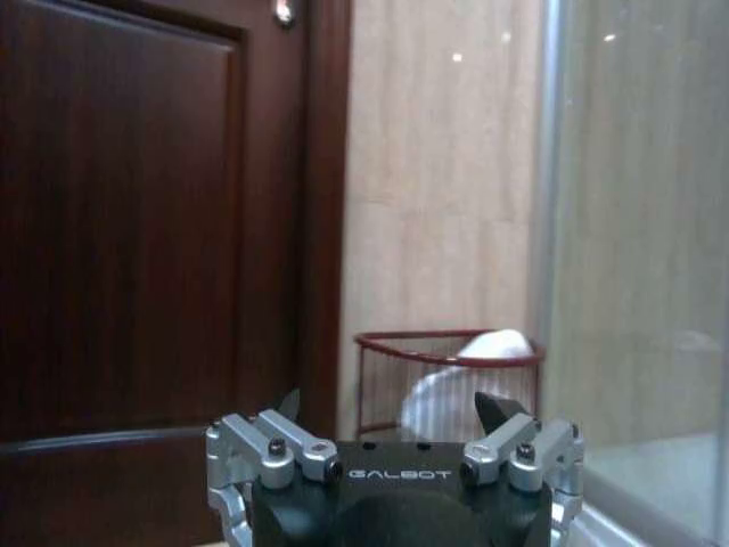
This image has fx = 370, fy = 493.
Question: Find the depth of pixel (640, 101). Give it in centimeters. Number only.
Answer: 74.5

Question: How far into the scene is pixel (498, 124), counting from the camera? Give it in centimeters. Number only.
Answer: 90.6

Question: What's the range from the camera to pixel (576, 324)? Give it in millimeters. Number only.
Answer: 853

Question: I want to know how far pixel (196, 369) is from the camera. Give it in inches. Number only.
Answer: 30.3

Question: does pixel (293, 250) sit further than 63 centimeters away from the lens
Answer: yes

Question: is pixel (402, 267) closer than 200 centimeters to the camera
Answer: yes

